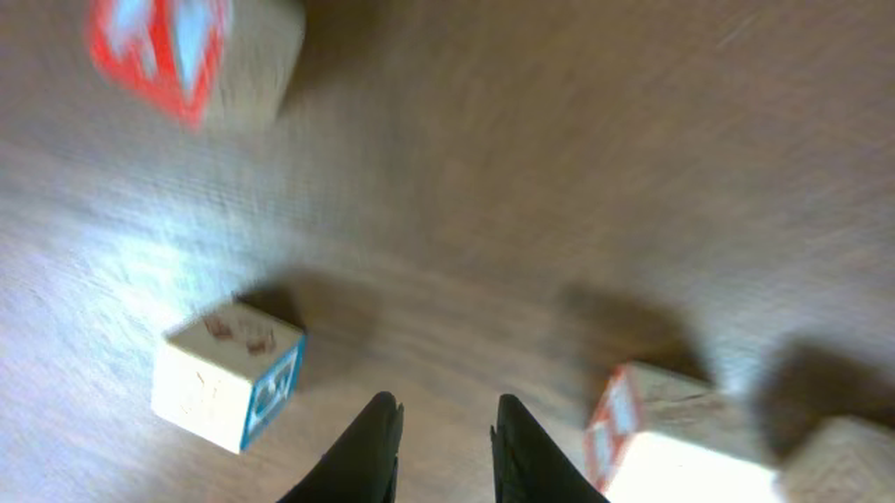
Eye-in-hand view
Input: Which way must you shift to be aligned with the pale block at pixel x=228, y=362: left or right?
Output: left
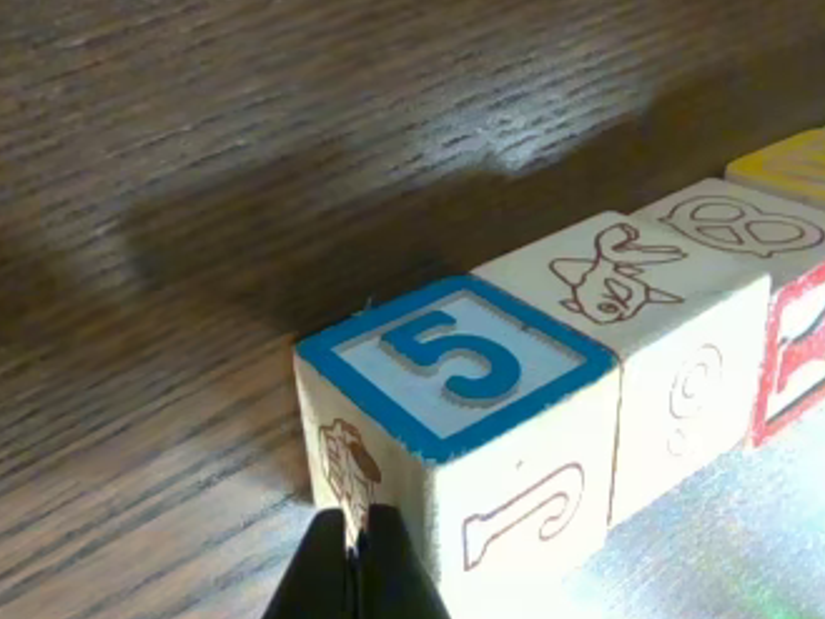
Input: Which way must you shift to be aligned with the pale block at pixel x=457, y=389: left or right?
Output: right
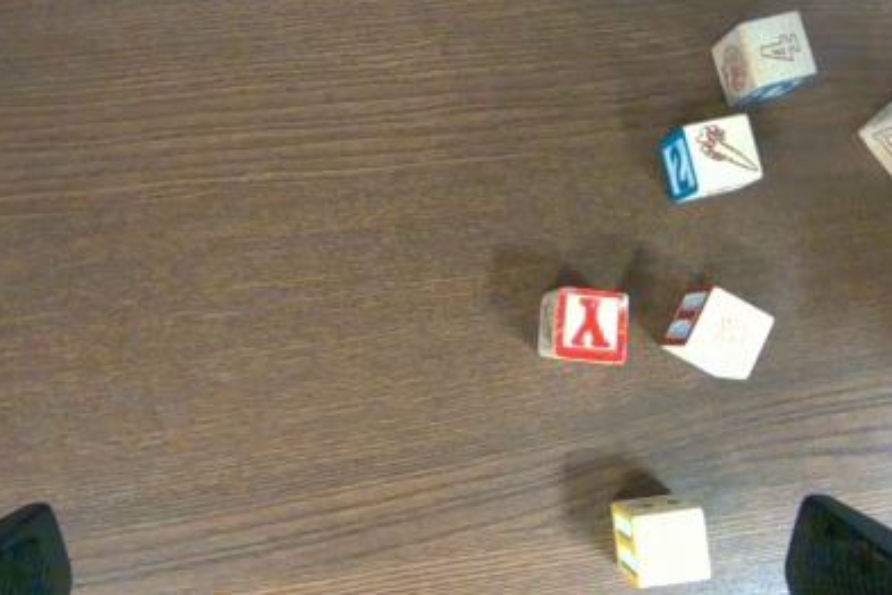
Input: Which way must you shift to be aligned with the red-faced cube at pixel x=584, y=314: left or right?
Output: right
